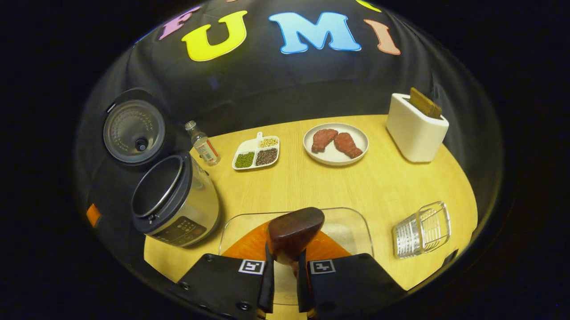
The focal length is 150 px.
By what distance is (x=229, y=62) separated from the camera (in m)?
0.407

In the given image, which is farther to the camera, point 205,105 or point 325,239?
point 205,105

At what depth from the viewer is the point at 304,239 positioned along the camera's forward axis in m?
0.073

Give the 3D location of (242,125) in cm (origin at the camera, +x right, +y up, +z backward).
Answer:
(-20.9, 20.2, -64.0)

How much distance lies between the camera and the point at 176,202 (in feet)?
0.618

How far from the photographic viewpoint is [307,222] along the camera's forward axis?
0.077 metres

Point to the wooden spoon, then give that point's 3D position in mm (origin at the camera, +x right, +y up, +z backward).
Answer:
(296,231), at (5, -44, -72)

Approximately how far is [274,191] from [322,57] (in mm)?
609

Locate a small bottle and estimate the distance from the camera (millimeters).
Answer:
(202, 144), 422 millimeters

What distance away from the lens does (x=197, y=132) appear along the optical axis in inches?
15.58

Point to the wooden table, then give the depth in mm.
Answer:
(311, 186), 338 mm

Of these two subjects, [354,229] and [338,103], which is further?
[338,103]

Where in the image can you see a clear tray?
[356,222]

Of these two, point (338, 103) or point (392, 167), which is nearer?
point (392, 167)

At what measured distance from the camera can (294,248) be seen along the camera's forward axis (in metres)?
0.074

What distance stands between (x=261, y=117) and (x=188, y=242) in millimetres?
610

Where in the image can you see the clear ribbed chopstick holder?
(421,229)

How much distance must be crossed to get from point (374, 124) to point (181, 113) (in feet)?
2.970

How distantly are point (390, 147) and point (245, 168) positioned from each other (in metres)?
0.468

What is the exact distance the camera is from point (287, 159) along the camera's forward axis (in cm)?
43.0

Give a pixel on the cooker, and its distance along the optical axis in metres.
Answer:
(178, 208), 0.185 metres

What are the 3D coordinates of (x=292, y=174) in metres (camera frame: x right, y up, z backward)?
(0.015, -0.035, -0.382)

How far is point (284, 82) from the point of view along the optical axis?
1.657 feet
